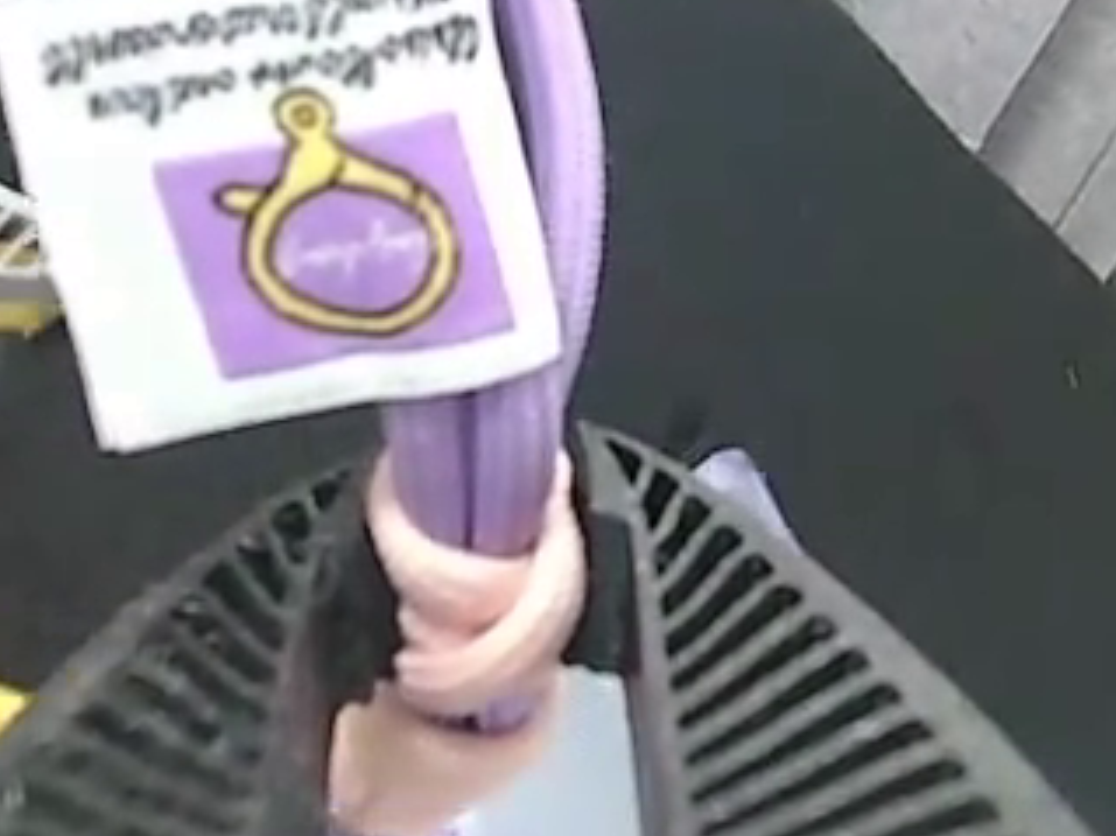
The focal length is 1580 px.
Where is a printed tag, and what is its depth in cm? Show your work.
Position in the image: (267, 152)
Opposite edges: (40, 226), (519, 140)
Span in pixels = sqrt((519 - 40)**2 + (226 - 140)**2) = 487 px
True span ~ 3.0 cm
Distance = focal length * true span / span in pixels = 1580 * 3.0 / 487 = 9.7 cm
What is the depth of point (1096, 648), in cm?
41.3
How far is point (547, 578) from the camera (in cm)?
12.2
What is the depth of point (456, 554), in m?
0.12
